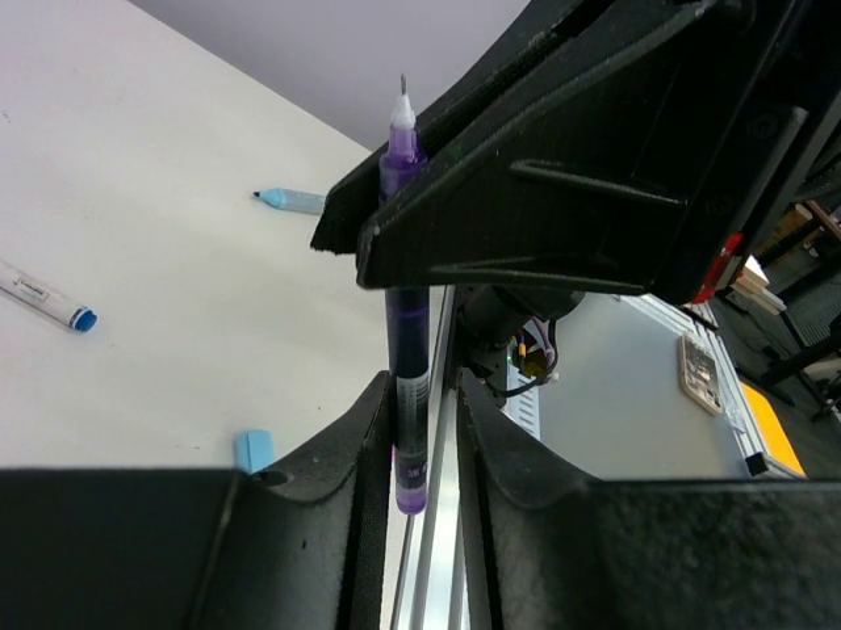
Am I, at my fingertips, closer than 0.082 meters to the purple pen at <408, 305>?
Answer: yes
